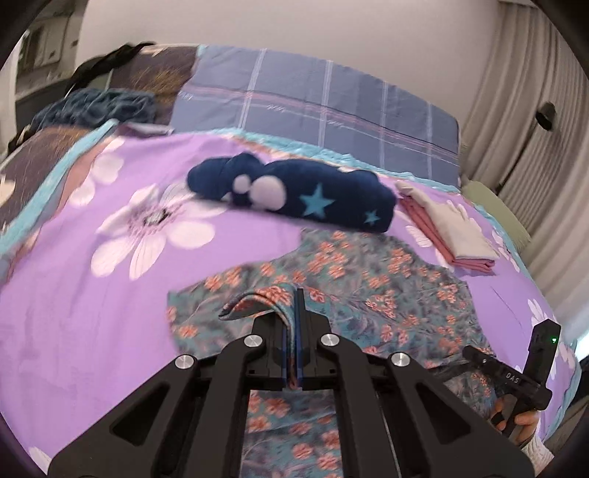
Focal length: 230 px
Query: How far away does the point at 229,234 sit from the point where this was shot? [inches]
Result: ~12.4 inches
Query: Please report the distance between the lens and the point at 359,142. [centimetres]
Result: ~88.5 centimetres
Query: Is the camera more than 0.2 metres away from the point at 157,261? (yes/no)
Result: Yes
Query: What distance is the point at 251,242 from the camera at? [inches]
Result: ~12.3 inches
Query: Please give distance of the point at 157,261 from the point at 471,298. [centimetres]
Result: ~51.9 centimetres
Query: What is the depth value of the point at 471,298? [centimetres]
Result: ~31.4 centimetres
